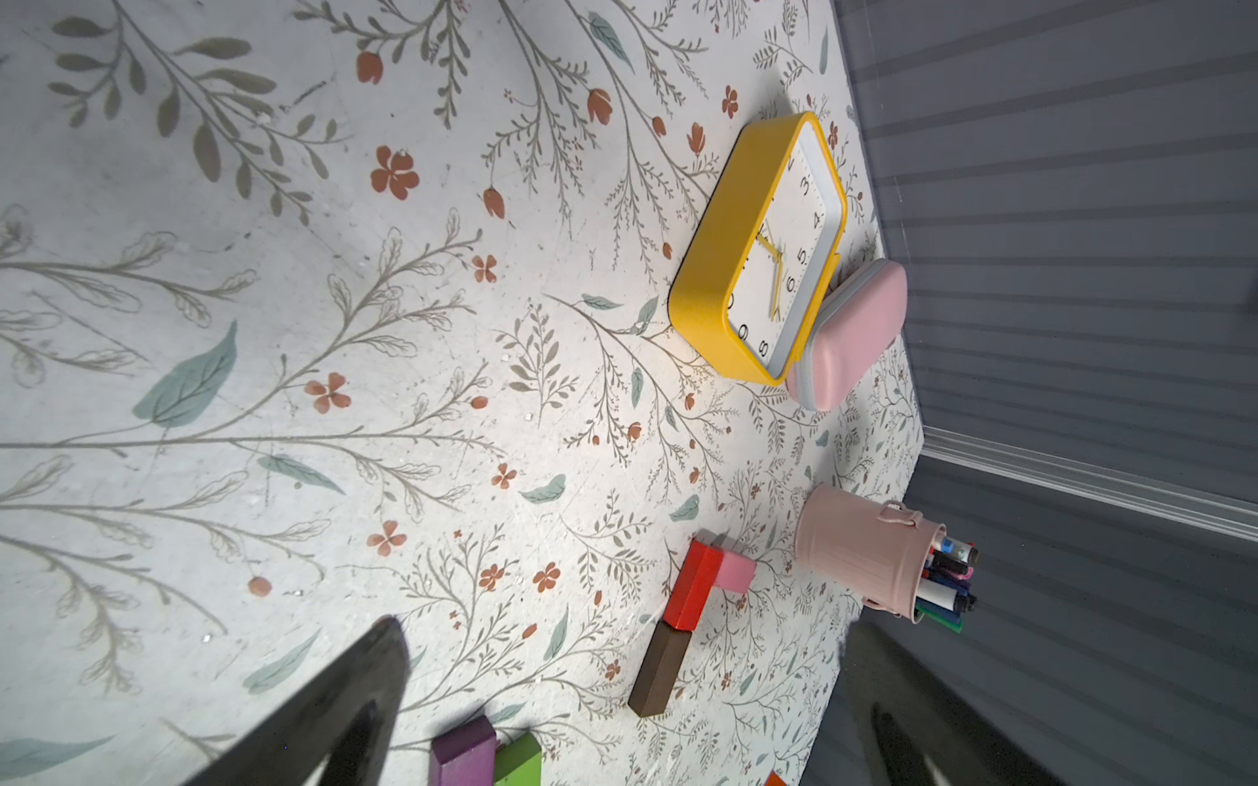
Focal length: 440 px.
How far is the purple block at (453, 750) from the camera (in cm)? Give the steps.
Real size ≈ 3.1 cm
Opposite edges: (431, 750), (495, 750)
Apparent size = 495 − 431 = 64 px
Distance = focal length × real size / apparent size = 440 × 3.1 / 64 = 21.3 cm
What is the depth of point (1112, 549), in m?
0.62
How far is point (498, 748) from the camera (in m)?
0.25
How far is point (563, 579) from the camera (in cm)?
25.6
